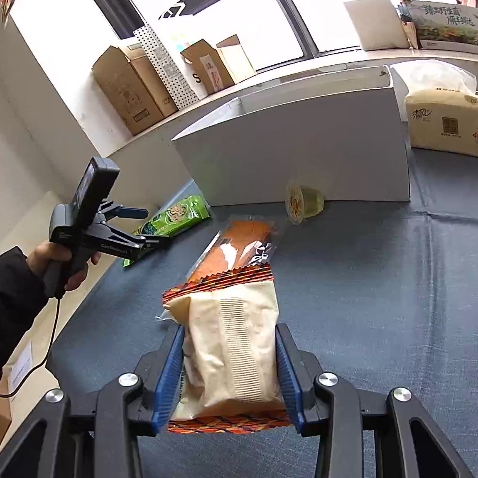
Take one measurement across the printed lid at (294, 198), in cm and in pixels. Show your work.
True size: about 4.3 cm
Endpoints: (294, 182), (294, 223)
Size in the image = 223 - 182 = 41 px
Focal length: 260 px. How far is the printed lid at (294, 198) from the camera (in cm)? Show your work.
Depth = focal length * true size / size in the image = 260 * 4.3 / 41 = 27.3 cm
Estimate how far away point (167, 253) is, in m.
0.344
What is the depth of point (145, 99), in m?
0.780
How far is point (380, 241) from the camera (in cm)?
19.7
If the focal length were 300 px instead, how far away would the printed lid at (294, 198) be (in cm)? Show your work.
Depth = focal length * true size / size in the image = 300 * 4.3 / 41 = 31.5 cm
